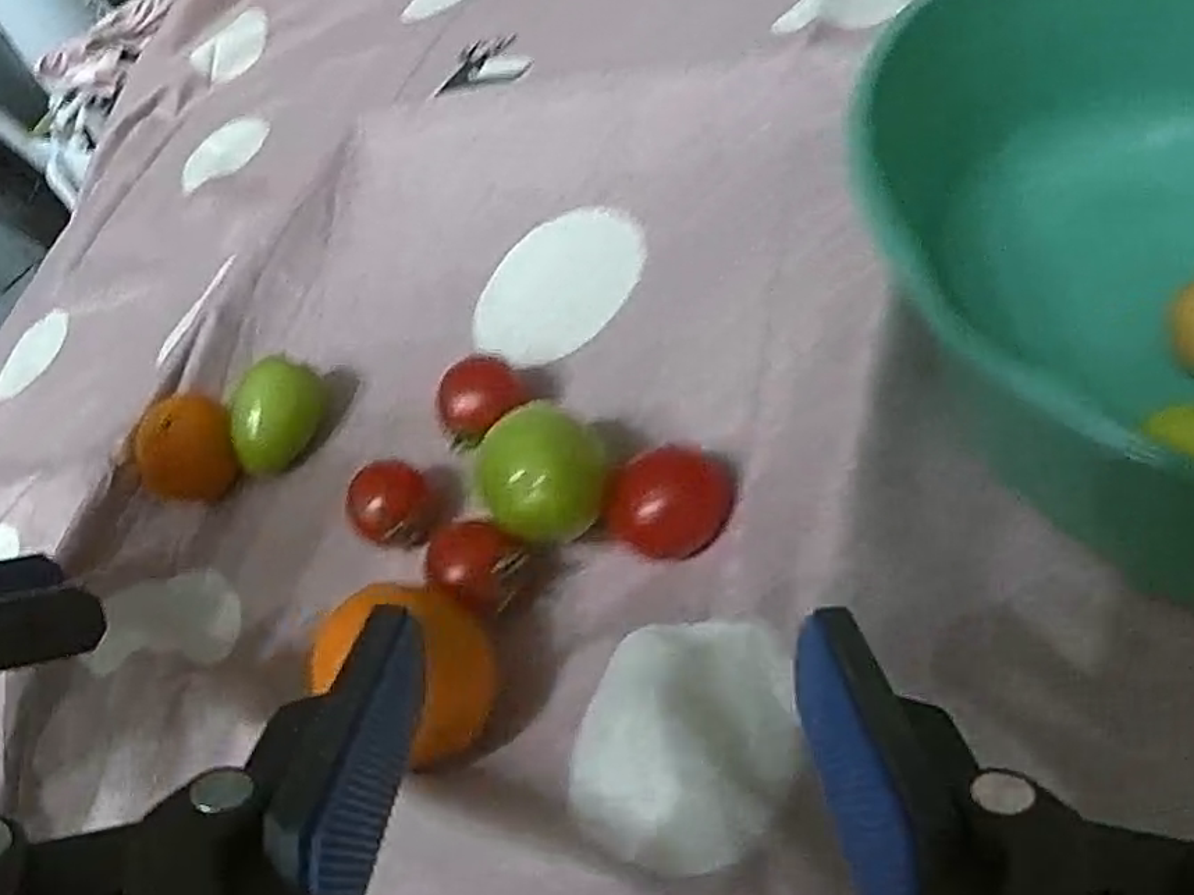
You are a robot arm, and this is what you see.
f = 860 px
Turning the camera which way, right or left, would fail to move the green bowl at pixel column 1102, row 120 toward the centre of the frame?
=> Left
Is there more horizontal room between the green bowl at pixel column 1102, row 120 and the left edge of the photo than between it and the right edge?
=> Yes
